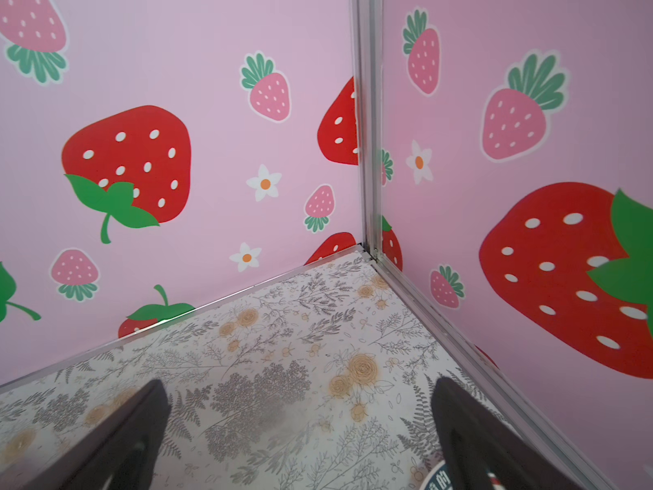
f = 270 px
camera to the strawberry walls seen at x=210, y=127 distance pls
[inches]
about 16.1in
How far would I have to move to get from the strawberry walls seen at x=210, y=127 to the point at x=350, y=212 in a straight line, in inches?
about 12.5in
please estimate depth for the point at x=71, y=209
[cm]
about 37.9cm
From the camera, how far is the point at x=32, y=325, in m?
about 0.431m
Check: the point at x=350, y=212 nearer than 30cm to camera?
no
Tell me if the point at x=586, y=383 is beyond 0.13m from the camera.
yes
